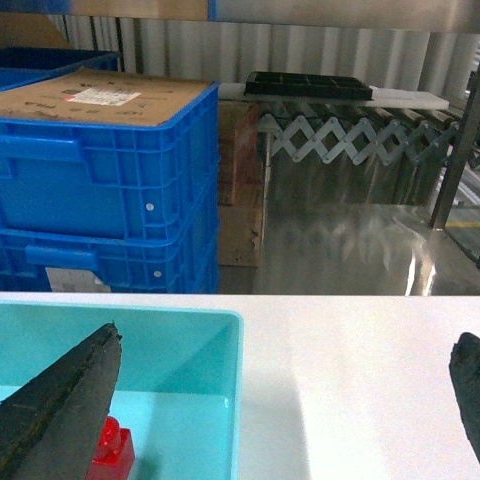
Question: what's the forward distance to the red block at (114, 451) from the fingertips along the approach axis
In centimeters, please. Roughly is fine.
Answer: 10 centimeters

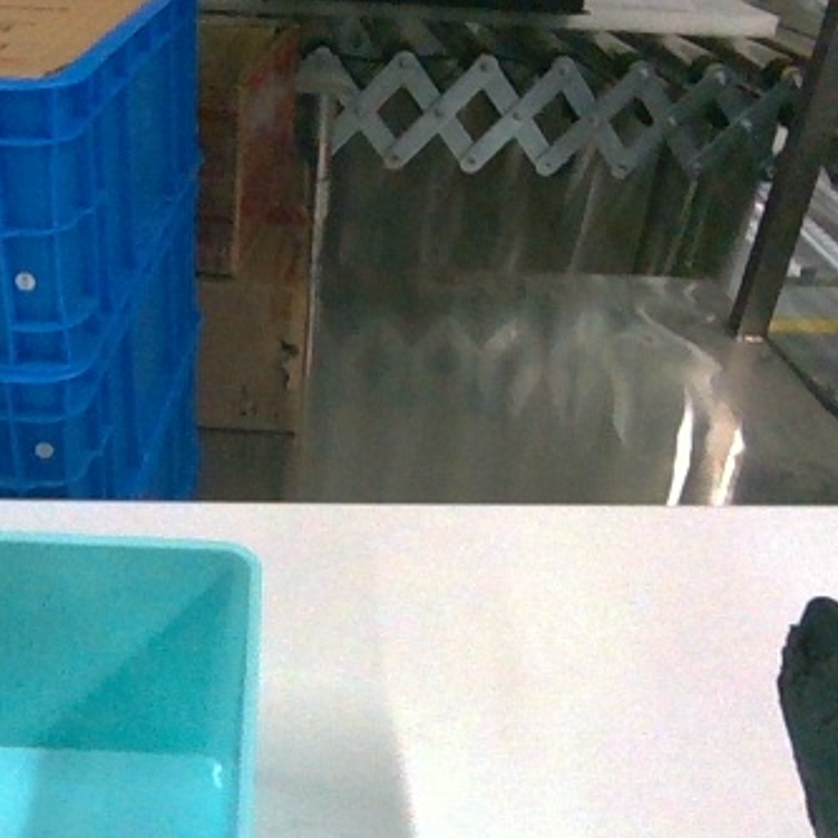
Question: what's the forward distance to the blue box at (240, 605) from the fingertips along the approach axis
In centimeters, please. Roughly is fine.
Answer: 18 centimeters

